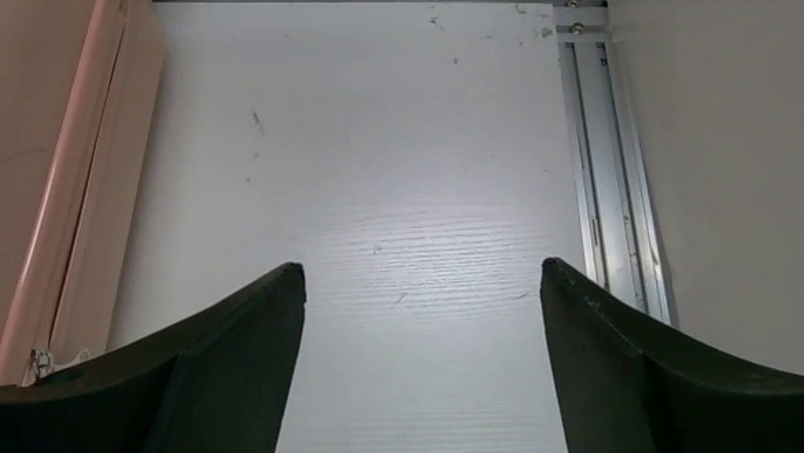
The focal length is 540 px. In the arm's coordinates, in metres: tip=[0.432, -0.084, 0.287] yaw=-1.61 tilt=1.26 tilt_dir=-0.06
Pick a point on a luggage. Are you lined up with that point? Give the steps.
Luggage: at (80, 36)
Spot straight below the gripper: (415, 362)
Error right in the image ~ -0.199 m
Error up in the image ~ 0.172 m
Image right, in the arm's axes = (cos(yaw), sin(yaw)) = (cos(-1.61), sin(-1.61)) = (-0.039, -0.999)
Image up, in the arm's axes = (-sin(yaw), cos(yaw)) = (0.999, -0.039)
Move = error right * image right + error up * image up = -0.199 * (-0.039, -0.999) + 0.172 * (0.999, -0.039) = (0.180, 0.192) m
New position = tip + move = (0.432, -0.084) + (0.180, 0.192) = (0.612, 0.108) m
Length of the move = sqrt(0.180**2 + 0.192**2) = 0.263 m
Lined up (within 0.02 m)? 0.263 >= 0.02, so no
